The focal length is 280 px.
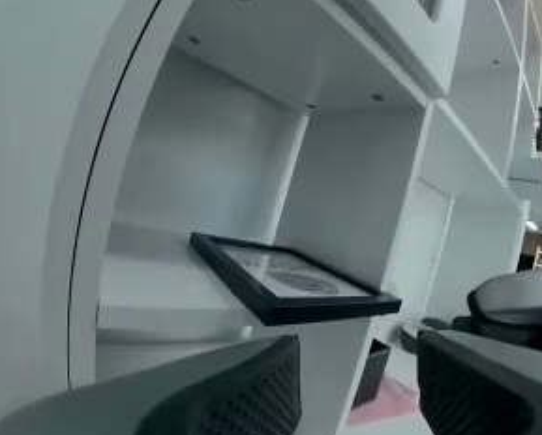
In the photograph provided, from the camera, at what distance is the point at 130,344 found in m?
0.399

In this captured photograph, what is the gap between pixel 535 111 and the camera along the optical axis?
1.989ft

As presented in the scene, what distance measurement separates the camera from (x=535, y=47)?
0.604 meters

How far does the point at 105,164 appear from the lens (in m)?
0.145

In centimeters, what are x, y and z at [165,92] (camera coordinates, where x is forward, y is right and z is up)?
(36.0, -14.3, 15.9)

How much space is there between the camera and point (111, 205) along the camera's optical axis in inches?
6.05

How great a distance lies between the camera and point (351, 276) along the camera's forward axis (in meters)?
0.323

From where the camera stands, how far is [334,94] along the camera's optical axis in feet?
1.106

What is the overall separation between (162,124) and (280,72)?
0.548ft

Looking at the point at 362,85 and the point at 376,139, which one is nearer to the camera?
the point at 362,85

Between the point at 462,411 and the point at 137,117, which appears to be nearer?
the point at 462,411

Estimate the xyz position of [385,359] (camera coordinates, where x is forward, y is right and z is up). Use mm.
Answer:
(472, 201, -272)

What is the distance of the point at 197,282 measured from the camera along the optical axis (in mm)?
232

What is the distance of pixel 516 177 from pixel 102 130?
74.0 cm

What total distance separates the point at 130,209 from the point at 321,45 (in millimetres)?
301

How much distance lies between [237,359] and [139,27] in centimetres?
16.2

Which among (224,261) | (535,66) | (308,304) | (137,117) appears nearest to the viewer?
(137,117)

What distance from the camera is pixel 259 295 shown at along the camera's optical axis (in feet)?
0.648

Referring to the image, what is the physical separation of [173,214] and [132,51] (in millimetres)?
284

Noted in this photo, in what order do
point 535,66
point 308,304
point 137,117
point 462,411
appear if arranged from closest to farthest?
point 462,411 < point 137,117 < point 308,304 < point 535,66

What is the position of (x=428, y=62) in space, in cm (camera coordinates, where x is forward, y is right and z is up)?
(23.5, 15.4, 16.2)

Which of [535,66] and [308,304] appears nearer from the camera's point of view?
[308,304]

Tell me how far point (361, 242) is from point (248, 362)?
0.890 feet
